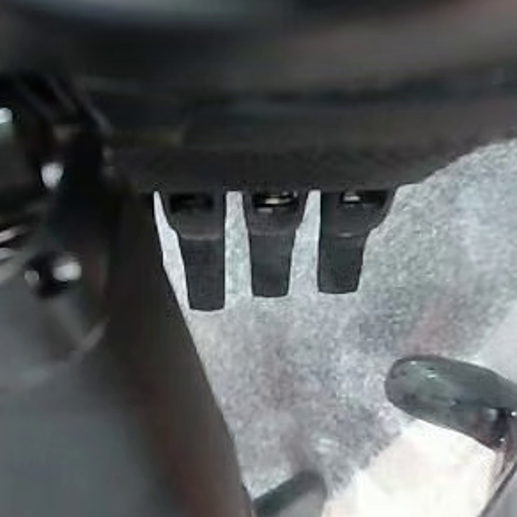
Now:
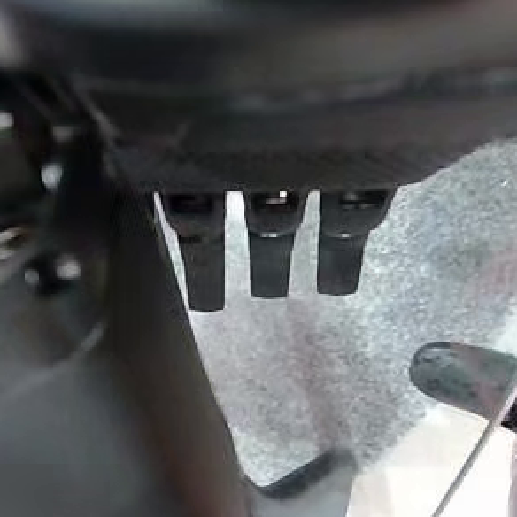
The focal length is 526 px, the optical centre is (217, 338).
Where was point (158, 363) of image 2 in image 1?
on the gripper
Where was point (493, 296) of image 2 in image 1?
[471, 307]
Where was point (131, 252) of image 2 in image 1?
on the gripper
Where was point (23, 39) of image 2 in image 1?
on the gripper
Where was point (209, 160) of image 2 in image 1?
on the gripper
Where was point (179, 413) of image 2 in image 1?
on the gripper
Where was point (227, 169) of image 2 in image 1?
on the gripper
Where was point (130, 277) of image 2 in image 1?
on the gripper
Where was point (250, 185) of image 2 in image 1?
on the gripper
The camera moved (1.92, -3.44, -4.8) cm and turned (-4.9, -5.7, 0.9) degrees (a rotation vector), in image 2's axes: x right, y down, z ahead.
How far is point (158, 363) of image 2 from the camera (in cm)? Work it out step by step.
In image 1: it moves with the camera, so can't triangulate
Depth ≈ 6.6 cm
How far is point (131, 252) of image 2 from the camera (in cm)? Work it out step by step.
In image 1: it moves with the camera, so can't triangulate
Depth ≈ 6.3 cm
